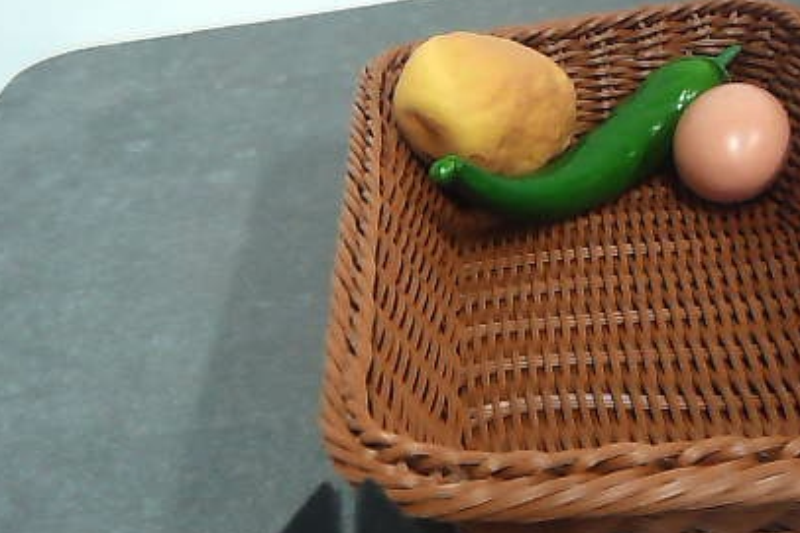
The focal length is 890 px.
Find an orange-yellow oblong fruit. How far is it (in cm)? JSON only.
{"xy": [482, 103], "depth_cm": 34.5}
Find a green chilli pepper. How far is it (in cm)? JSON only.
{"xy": [590, 156], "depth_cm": 37.0}
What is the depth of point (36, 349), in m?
0.377
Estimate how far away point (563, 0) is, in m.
0.646
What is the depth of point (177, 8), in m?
0.712
